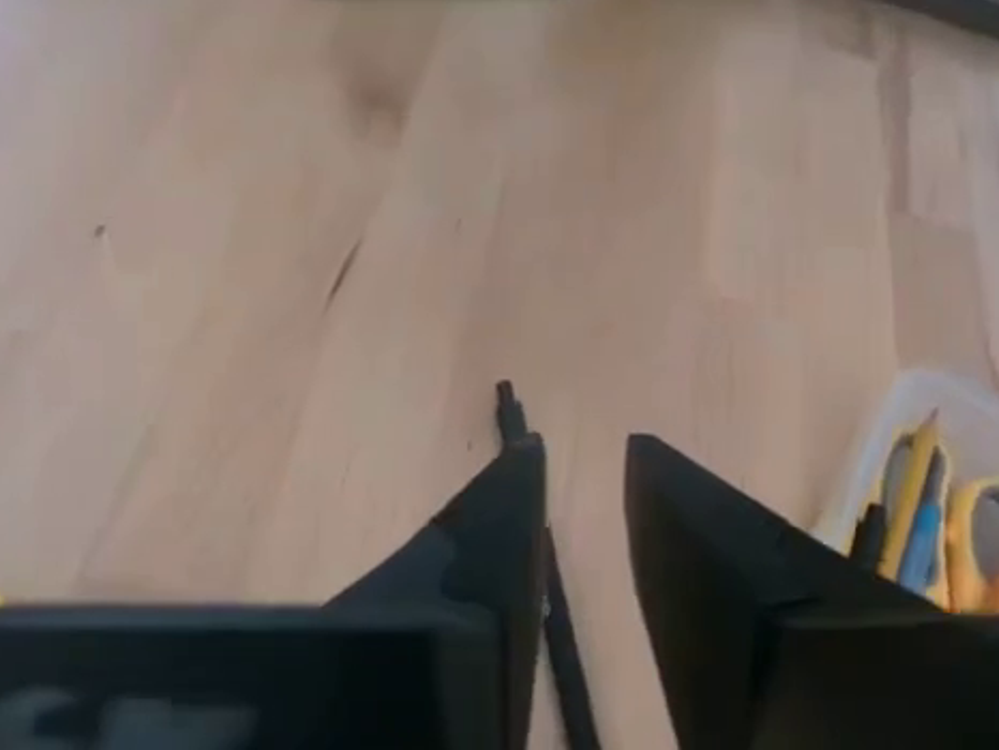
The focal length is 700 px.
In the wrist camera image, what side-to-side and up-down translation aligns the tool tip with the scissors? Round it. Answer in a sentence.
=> Go 0.16 metres to the right and 0.10 metres down.
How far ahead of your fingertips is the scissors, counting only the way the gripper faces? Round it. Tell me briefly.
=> Approx. 0.12 metres.
